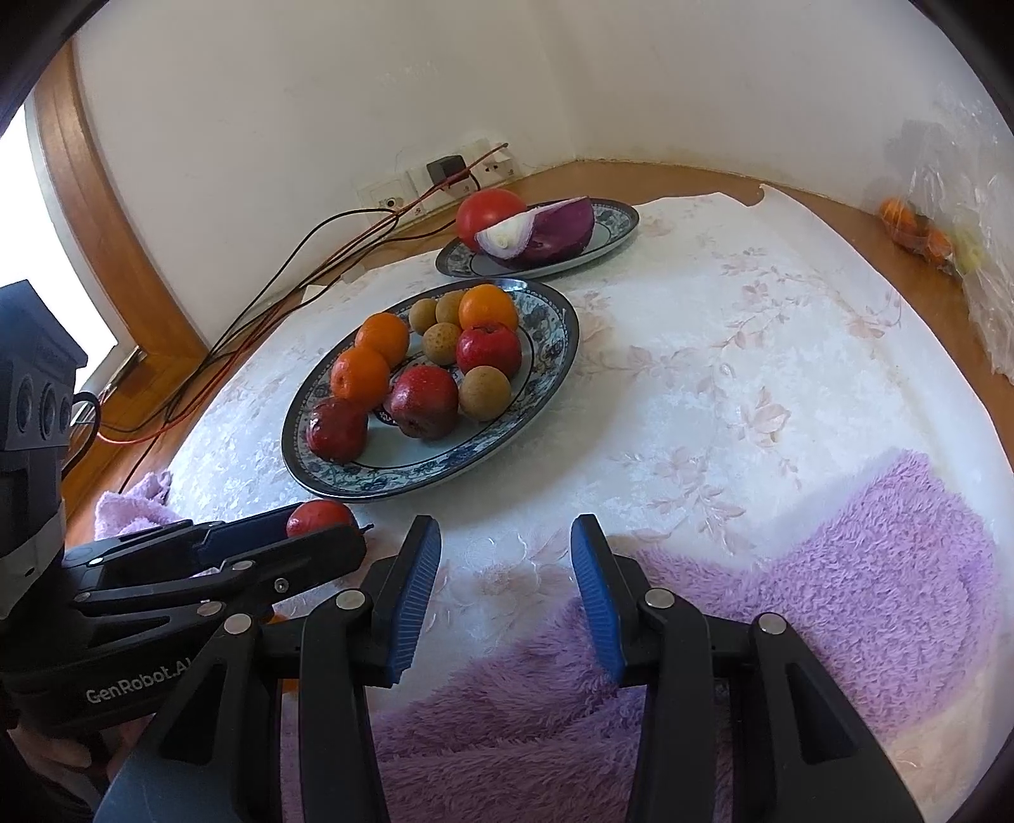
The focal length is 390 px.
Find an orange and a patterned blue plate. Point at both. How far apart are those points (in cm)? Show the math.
Orange: at (483, 304), depth ≈ 19.7 cm
Patterned blue plate: at (396, 464), depth ≈ 17.4 cm
Difference in the image plane ≈ 9.0 cm
Depth difference = 19.7 - 17.4 = 2.3 cm
Distance = sqrt(difference in the image plane^2 + depth difference^2) = sqrt(9.0^2 + 2.3^2) = 9.3 cm
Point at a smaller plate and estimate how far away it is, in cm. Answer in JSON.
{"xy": [618, 218], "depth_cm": 29.1}
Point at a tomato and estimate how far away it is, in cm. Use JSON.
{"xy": [487, 207], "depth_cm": 29.2}
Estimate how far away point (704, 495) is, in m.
0.123
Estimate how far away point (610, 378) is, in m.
0.177
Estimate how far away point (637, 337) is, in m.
0.191
